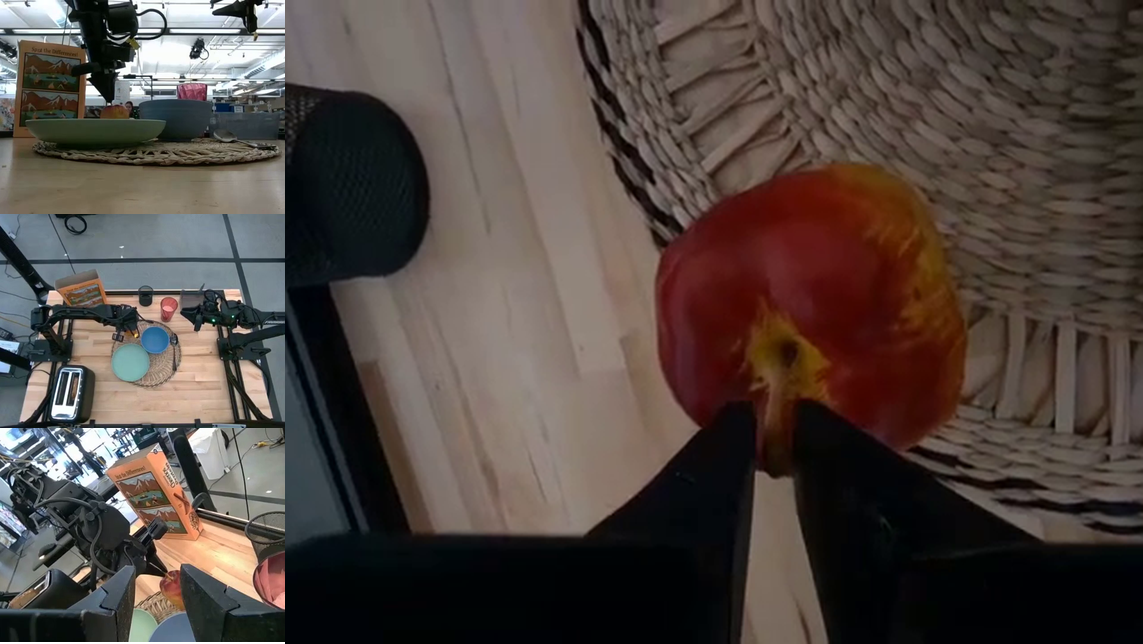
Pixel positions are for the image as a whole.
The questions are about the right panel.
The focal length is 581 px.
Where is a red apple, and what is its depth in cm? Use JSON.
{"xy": [816, 306], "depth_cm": 11.1}
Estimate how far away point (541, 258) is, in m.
0.238
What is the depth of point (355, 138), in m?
0.222
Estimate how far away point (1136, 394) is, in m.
0.171
